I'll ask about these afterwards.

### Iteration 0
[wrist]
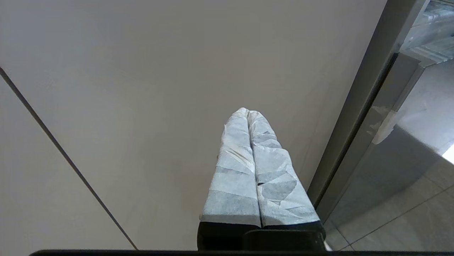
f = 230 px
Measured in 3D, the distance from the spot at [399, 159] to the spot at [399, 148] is five centimetres.

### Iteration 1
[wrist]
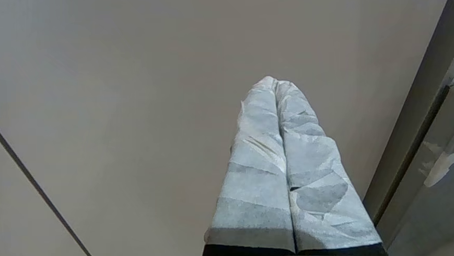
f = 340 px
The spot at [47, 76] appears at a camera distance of twenty-seven centimetres.

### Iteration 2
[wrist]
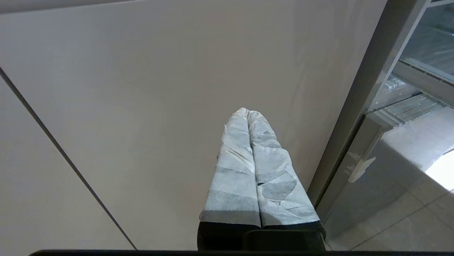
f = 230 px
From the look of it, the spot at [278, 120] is forty centimetres from the camera.
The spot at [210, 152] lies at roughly thirty-nine centimetres from the camera.
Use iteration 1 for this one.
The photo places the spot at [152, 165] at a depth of thirty-nine centimetres.
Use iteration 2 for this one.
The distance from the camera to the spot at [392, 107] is forty-seven centimetres.
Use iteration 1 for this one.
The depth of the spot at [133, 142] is thirty-six centimetres.
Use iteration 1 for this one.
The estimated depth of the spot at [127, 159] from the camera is thirty-seven centimetres.
